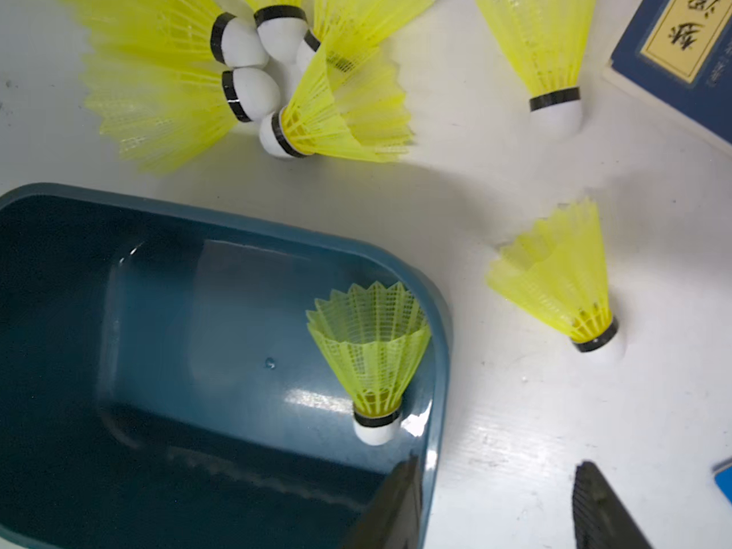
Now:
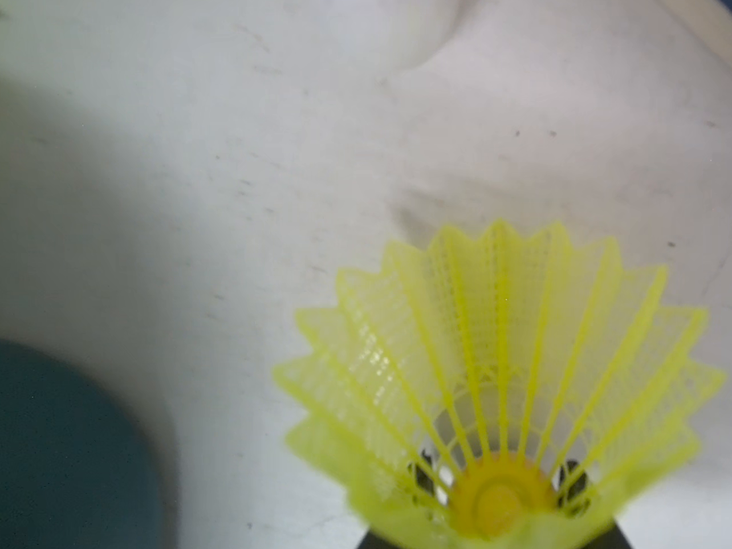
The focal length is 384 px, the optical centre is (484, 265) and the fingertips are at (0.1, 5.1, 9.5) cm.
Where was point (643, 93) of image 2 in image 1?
[652, 142]
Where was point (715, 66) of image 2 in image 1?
[679, 129]
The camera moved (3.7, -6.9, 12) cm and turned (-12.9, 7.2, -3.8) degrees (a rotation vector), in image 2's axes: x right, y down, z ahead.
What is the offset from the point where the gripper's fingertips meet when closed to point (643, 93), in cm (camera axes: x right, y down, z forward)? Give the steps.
Same point in image 1: (652, 142)
Lens distortion: small, but non-square pixels can throw off triangulation
Depth: about 8.2 cm
Right of the camera: about 3.4 cm
Down from the camera: about -3.4 cm
From the fingertips = (right, down, depth) - fingertips = (3.4, -3.4, 8.2) - (0.1, 5.1, 9.5) = (3.3, -8.5, -1.3) cm
Would closing now pinch that exact spot? no
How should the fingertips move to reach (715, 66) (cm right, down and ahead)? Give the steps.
Same point in image 1: (679, 129)
Lens distortion: small
Corrected for the turn = (679, 129) rotated by (12.9, -7.2, 3.8) degrees = (650, 46)
Disparity in x = 650 - 715 = -65 px
Pixels from centre = 650 - 484 = 166 px
Depth = (focal length * move right - pixels from centre * move ahead) / disparity = (384 * 3.7 - 166 * 12) / (-65) = (1420.8 - 1992) / (-65) = -571.2 / (-65) = 8.8 cm
Right of the camera: about 5.3 cm
Down from the camera: about -4.2 cm
From the fingertips = (right, down, depth) - fingertips = (5.3, -4.2, 8.8) - (0.1, 5.1, 9.5) = (5.2, -9.3, -0.7) cm
Would closing now pinch that exact spot? no
